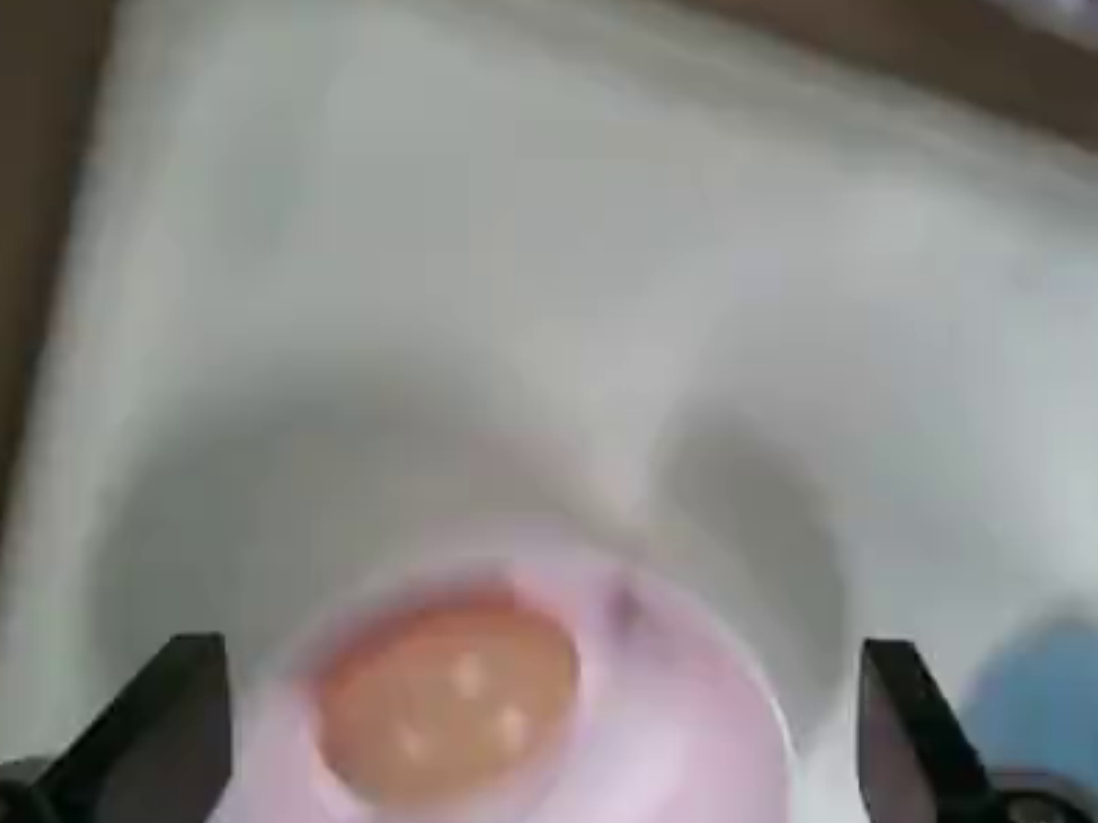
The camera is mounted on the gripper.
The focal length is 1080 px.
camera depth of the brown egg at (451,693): 23 centimetres
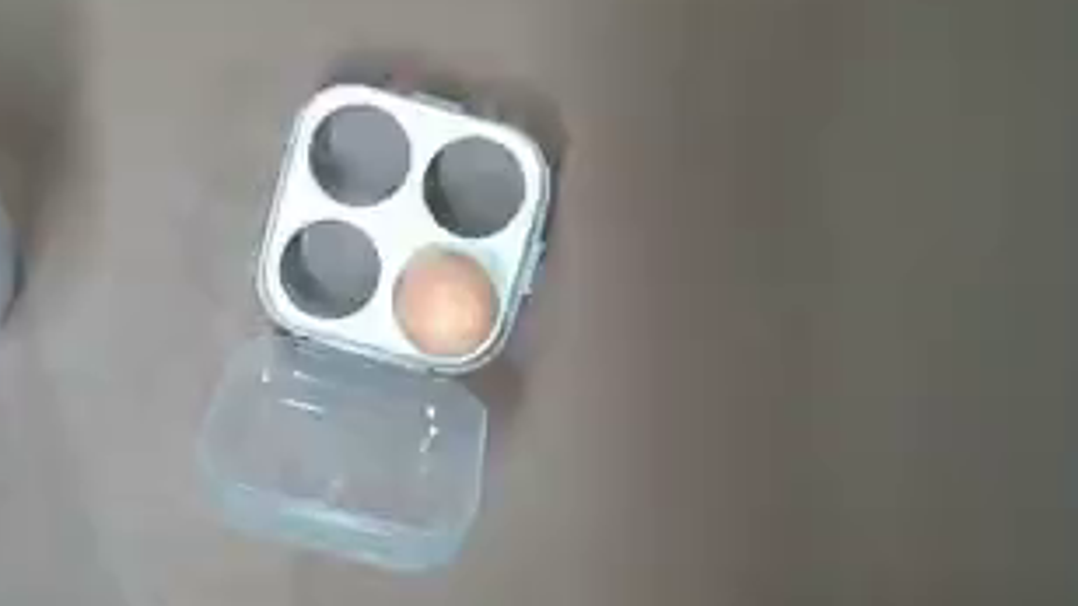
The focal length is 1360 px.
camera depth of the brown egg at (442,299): 53 centimetres
